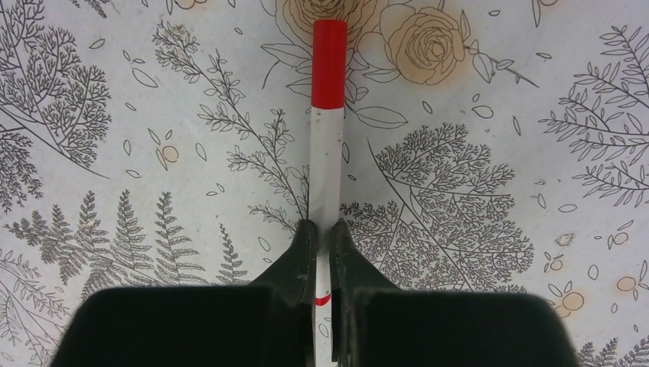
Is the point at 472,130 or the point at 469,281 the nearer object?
the point at 472,130

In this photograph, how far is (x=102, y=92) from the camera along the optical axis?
136mm

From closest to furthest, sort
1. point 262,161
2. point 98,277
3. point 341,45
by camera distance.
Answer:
1. point 341,45
2. point 262,161
3. point 98,277

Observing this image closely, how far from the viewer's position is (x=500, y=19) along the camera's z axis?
4.65 inches

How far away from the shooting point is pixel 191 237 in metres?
0.160

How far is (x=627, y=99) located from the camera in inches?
4.94

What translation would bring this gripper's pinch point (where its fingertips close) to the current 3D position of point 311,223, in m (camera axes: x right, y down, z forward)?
(-0.006, -0.003, -0.013)

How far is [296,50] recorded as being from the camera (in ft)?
0.413

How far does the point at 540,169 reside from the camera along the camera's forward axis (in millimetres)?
138

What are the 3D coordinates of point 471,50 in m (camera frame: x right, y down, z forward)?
(0.053, -0.051, 0.122)

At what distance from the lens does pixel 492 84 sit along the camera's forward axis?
0.126 m

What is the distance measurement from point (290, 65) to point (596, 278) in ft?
0.561

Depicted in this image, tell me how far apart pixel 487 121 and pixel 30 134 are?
0.196 meters

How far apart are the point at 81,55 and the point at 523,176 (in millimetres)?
188

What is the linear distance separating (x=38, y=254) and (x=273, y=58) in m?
0.160

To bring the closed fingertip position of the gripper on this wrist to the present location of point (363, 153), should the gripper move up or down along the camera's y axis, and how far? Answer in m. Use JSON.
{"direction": "up", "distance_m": 0.033}

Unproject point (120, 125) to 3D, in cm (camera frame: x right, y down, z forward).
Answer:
(-8.9, -2.7, 14.1)

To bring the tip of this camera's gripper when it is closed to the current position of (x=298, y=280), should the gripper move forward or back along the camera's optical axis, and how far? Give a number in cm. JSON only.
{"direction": "back", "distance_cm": 6.8}

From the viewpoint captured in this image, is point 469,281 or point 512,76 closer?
point 512,76

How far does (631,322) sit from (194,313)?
0.712 ft

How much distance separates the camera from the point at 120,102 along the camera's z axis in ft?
0.450

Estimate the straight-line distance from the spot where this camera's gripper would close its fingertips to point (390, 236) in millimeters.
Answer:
30

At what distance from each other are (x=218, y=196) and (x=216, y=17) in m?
0.074

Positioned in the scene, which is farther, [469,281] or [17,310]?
[17,310]

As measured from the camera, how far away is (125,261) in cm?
16.8

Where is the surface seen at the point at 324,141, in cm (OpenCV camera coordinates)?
(-0.1, -1.7, 12.7)

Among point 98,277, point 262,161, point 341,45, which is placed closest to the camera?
point 341,45
